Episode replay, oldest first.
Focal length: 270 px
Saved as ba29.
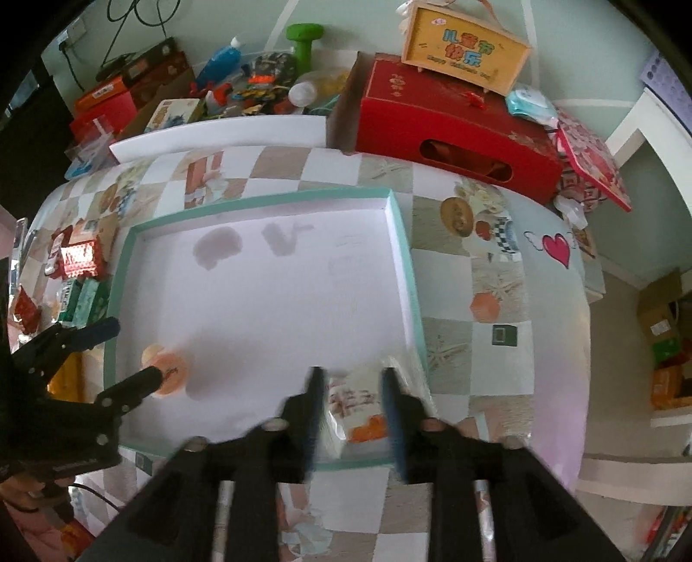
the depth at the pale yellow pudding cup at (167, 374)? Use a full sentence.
The distance from the camera to the pale yellow pudding cup at (167, 374) is 16.1 centimetres.

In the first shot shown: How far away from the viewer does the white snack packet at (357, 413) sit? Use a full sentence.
The white snack packet at (357, 413) is at a depth of 18.8 centimetres.

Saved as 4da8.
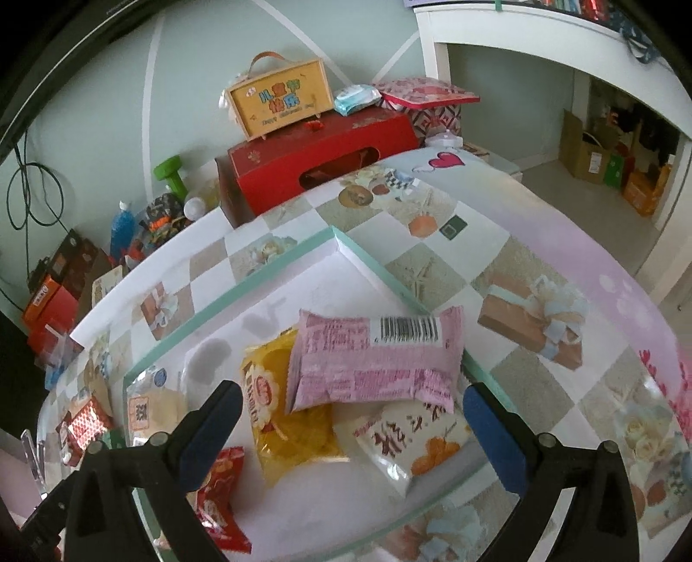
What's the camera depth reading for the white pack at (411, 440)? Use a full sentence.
The range from the camera to the white pack at (411, 440) is 14.1 centimetres.

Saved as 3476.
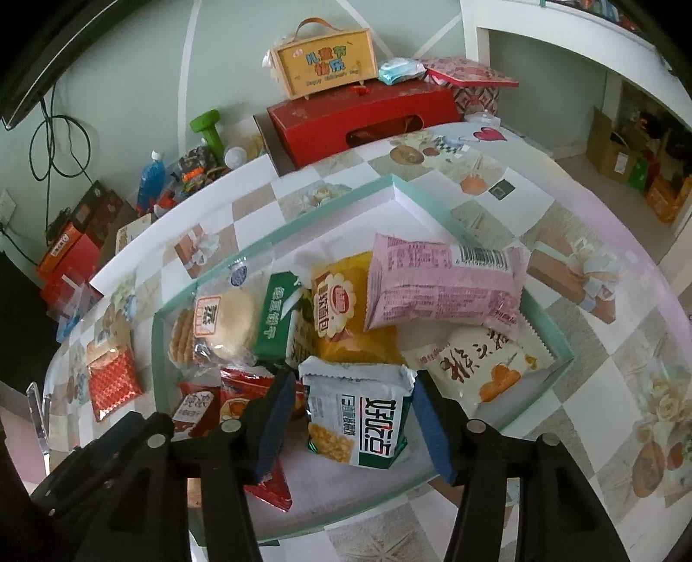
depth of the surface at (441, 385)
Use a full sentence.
In this image, the depth of the surface at (441, 385) is roughly 14.9 centimetres.

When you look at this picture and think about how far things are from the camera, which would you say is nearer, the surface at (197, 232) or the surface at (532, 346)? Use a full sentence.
From the camera's viewpoint, the closer of the surface at (197, 232) and the surface at (532, 346) is the surface at (532, 346).

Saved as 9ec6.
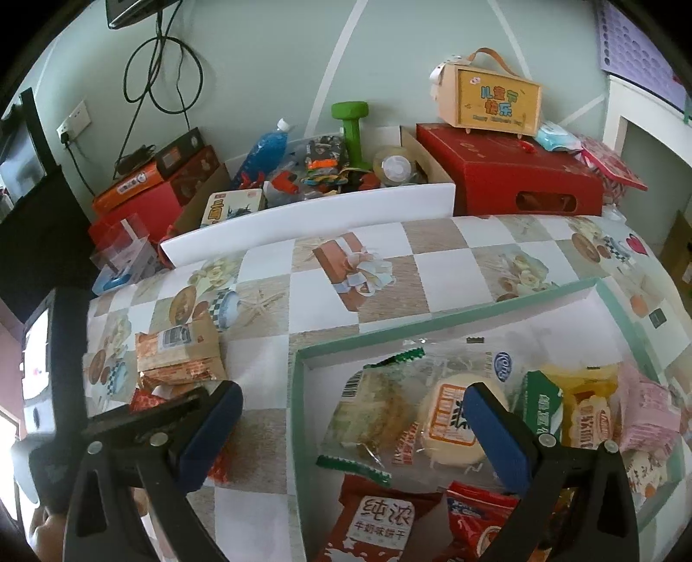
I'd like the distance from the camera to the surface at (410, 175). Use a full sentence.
The camera sees the surface at (410, 175) at a depth of 36.0 centimetres.

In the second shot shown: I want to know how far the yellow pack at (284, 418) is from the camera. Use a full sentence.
The yellow pack at (284, 418) is at a depth of 14.2 centimetres.

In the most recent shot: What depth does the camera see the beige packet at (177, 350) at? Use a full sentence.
The camera is separated from the beige packet at (177, 350) by 19.2 centimetres.

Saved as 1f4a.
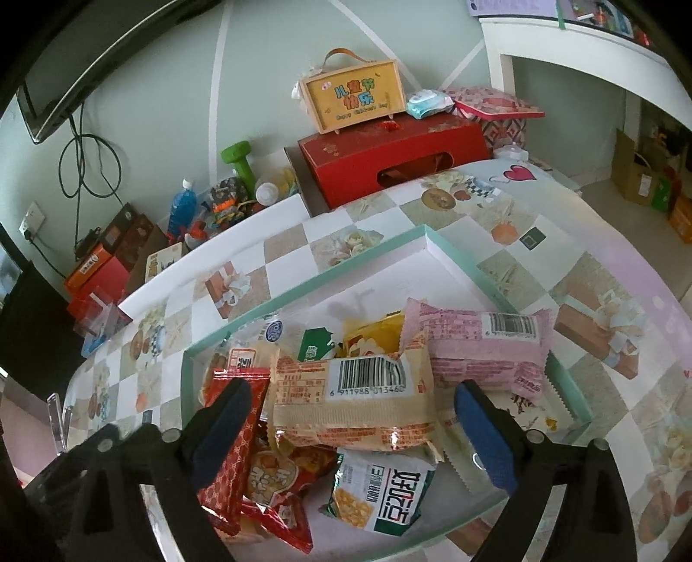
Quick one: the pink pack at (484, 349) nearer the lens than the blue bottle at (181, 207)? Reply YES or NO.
YES

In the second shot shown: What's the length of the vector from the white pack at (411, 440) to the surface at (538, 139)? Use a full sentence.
The direct distance between the white pack at (411, 440) and the surface at (538, 139) works out to 148.9 centimetres.

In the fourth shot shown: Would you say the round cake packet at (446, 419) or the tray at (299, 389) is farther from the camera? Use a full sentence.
Comparing the tray at (299, 389) and the round cake packet at (446, 419), the more distant object is the tray.

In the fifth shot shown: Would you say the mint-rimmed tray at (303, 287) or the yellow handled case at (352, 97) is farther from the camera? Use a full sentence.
Between the mint-rimmed tray at (303, 287) and the yellow handled case at (352, 97), the one lying at greater depth is the yellow handled case.

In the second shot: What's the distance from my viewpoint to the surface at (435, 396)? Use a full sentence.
Along the camera's viewing axis, the surface at (435, 396) is 13.8 centimetres out.

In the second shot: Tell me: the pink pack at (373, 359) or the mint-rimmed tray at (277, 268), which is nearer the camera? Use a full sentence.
Looking at the pink pack at (373, 359) and the mint-rimmed tray at (277, 268), the camera sits closer to the pink pack.

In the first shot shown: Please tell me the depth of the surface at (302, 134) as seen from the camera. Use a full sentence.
In camera coordinates, the surface at (302, 134) has a depth of 28.3 centimetres.

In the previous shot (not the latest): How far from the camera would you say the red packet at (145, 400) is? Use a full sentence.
The distance between the lens and the red packet at (145, 400) is 17.6 centimetres.

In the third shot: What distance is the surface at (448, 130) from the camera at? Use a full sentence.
The camera is separated from the surface at (448, 130) by 32.1 centimetres.

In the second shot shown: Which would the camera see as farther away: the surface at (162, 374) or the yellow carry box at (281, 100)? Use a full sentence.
Of the surface at (162, 374) and the yellow carry box at (281, 100), the camera is farther from the yellow carry box at (281, 100).

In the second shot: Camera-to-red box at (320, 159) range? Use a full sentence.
The red box at (320, 159) lies at roughly 39.8 centimetres from the camera.

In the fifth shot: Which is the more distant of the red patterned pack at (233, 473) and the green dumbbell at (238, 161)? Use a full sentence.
Between the green dumbbell at (238, 161) and the red patterned pack at (233, 473), the one that lies farther from the camera is the green dumbbell.

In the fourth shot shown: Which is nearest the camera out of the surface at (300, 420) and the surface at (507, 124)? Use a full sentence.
Of the surface at (300, 420) and the surface at (507, 124), the lower depth value goes to the surface at (300, 420).

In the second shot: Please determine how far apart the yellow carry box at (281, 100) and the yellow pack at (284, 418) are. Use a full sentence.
A string stretched from the yellow carry box at (281, 100) to the yellow pack at (284, 418) would measure 56.3 centimetres.

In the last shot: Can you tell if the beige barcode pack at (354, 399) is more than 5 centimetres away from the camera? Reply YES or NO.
YES

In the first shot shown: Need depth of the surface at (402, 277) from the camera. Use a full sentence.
The distance between the camera and the surface at (402, 277) comes out to 23.5 centimetres.

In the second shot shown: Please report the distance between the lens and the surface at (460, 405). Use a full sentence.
Relative to the camera, the surface at (460, 405) sits at a depth of 14.7 centimetres.

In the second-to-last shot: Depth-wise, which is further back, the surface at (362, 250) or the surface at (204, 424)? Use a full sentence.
Comparing the surface at (362, 250) with the surface at (204, 424), the object at greater depth is the surface at (362, 250).

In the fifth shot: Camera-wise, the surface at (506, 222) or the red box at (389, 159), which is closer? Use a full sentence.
The surface at (506, 222) and the red box at (389, 159) differ in depth, and the closer of them is the surface at (506, 222).

